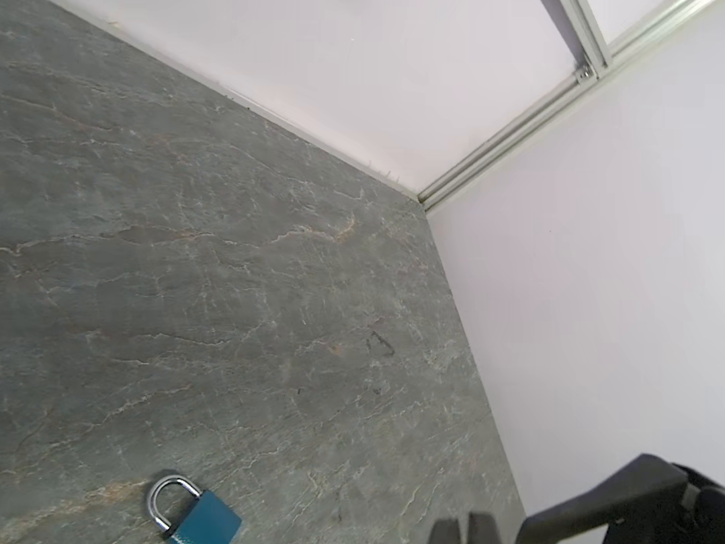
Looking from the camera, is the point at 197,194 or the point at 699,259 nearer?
the point at 197,194

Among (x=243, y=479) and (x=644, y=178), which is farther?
(x=644, y=178)

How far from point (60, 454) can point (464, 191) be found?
71.3cm

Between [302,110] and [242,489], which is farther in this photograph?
[302,110]

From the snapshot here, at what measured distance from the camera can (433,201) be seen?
894 millimetres

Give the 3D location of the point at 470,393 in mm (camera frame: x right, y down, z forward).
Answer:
(168, 174, 673)

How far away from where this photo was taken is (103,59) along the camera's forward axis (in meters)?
0.492

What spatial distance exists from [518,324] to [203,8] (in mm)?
591

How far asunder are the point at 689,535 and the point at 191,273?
1.338 ft

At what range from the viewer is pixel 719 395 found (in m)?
0.534

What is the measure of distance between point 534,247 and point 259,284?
0.479 m

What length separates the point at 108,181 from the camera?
43.0 cm

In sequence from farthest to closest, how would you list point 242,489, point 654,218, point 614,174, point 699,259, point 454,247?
point 454,247
point 614,174
point 654,218
point 699,259
point 242,489

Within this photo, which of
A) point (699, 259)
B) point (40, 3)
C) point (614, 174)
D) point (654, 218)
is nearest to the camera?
point (40, 3)

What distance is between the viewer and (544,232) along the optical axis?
74.0 centimetres

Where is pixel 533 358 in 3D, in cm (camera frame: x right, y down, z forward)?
(28.7, 13.6, 71.3)

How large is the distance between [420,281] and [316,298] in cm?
24.1

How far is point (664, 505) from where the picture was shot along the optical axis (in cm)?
14.9

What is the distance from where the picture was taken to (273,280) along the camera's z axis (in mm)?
503

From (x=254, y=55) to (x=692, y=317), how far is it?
26.48 inches

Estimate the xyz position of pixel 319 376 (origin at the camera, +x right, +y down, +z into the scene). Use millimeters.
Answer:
(-39, 101, 483)

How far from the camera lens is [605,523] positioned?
0.140 m

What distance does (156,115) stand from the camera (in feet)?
1.650
